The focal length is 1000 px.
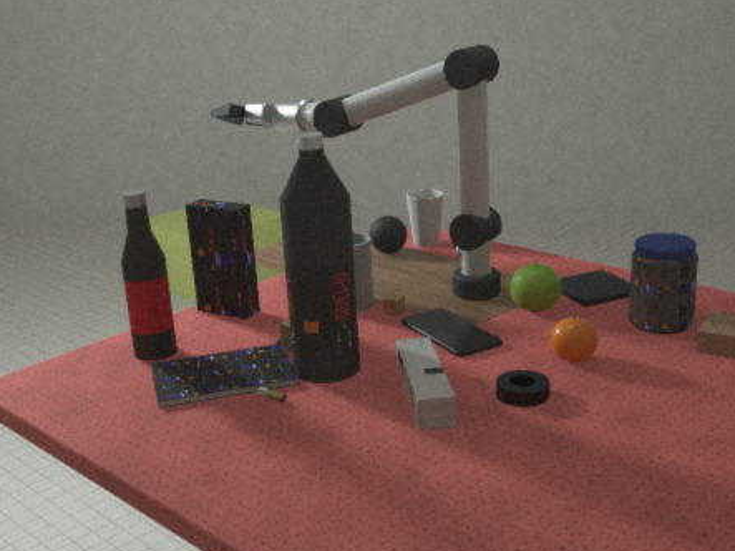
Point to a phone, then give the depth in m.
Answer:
[452,332], 1.379 m

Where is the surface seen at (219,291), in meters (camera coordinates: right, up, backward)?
(-0.223, -0.024, -1.497)

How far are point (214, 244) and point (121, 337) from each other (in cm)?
19.2

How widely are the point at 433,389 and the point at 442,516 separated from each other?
0.207 meters

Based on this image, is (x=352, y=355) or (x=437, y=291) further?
(x=437, y=291)

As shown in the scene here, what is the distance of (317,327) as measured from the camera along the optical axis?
4.069 ft

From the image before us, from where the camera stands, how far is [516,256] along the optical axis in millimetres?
1701

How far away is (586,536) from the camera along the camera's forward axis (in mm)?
925

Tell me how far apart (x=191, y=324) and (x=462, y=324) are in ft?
1.324

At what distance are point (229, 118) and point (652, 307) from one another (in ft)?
2.626

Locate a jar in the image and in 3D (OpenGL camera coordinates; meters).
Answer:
[662,282], at (0.391, -0.010, -1.329)

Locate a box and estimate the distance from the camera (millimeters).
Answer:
(223, 258), 1472 millimeters

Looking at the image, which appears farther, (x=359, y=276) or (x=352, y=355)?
(x=359, y=276)

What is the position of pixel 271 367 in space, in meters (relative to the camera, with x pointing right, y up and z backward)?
(-0.126, -0.120, -1.297)

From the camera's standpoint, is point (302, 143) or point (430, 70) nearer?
point (302, 143)

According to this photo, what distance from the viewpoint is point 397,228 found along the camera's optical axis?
1.716 meters

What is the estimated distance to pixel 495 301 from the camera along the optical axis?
1507mm

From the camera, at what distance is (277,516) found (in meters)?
0.981

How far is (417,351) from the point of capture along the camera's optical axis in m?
1.251

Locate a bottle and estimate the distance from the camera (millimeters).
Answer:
(146, 284), 1324 millimeters

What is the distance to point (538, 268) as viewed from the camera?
1436 millimetres
